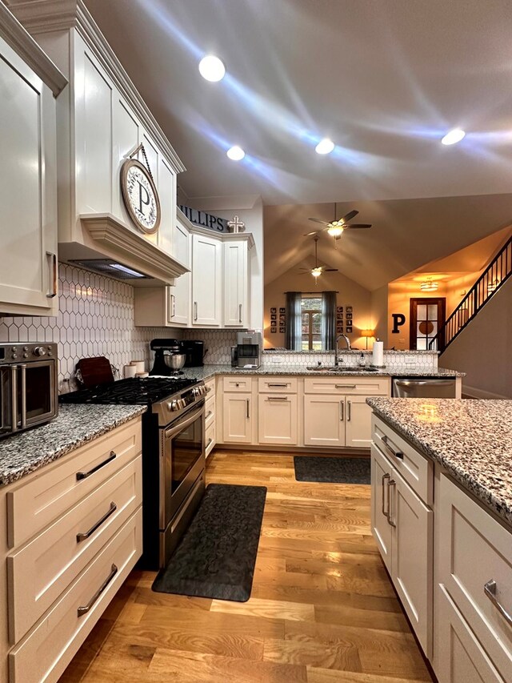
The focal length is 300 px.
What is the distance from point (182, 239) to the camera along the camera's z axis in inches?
114

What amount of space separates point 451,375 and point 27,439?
3308 mm

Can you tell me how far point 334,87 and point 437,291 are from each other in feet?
27.3

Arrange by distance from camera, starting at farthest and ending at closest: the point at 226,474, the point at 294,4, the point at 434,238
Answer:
1. the point at 434,238
2. the point at 226,474
3. the point at 294,4

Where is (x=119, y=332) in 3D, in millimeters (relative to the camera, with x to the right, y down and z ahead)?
(-1129, -73, 2467)

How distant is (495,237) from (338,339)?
4.95 meters

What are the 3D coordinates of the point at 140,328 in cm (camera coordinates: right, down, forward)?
(-109, -12, 282)

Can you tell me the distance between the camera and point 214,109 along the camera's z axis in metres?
2.29

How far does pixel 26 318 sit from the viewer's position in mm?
1547

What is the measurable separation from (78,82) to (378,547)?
2742 millimetres

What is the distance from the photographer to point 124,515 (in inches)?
53.2

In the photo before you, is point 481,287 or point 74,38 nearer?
point 74,38

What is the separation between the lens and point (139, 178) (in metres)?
1.86

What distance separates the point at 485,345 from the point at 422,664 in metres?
6.12

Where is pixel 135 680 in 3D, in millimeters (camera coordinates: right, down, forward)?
(-432, 1214, 1069)

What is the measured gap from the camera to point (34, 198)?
1.18 m

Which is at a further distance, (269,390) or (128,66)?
(269,390)

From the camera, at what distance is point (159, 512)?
5.08 feet

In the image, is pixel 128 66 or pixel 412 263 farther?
pixel 412 263

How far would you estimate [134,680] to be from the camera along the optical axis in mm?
1069

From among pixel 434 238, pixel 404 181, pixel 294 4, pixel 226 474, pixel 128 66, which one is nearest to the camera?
pixel 294 4

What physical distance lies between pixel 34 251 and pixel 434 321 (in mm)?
10017

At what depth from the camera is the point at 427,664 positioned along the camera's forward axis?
113cm
